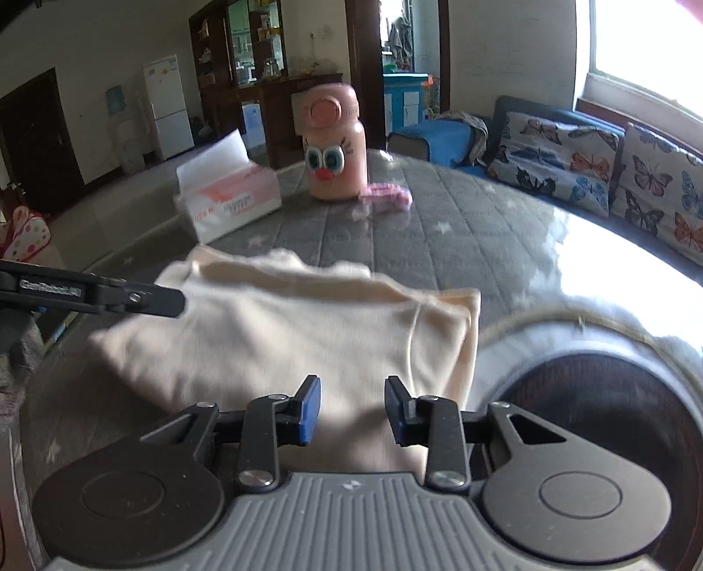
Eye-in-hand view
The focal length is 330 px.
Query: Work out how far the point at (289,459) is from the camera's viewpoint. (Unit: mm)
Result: 156mm
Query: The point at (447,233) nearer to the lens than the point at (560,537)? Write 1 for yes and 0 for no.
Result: 0
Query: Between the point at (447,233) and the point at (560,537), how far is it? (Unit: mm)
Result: 340mm
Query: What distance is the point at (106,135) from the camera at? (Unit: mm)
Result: 3038mm
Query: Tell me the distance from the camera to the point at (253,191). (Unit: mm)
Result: 374mm
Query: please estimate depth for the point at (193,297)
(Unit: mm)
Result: 255mm
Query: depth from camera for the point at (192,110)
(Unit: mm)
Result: 3579mm
